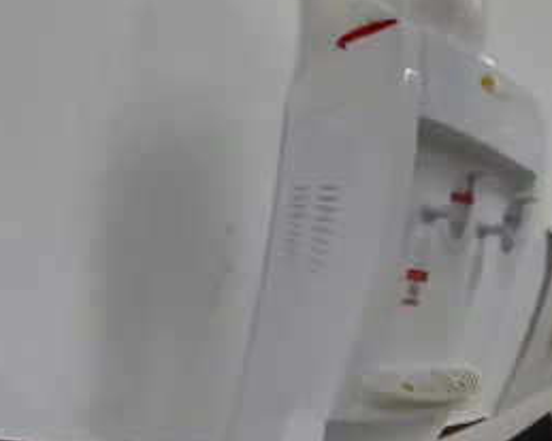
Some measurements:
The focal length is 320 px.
I want the one farther from the camera, the spot at 30,239 or the spot at 252,94. The spot at 252,94 is the farther one.
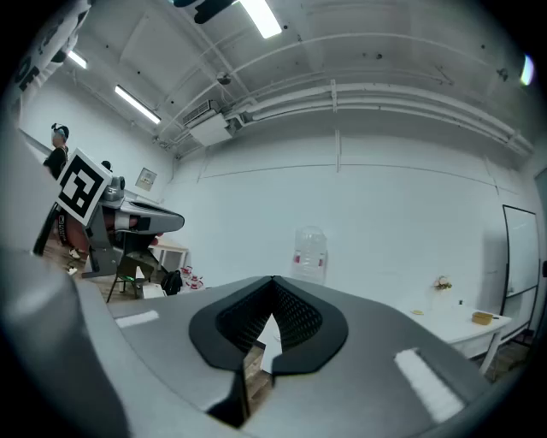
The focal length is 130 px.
I want the one farther from the camera, the spot at 186,155 or the spot at 237,164. The spot at 186,155 is the farther one.
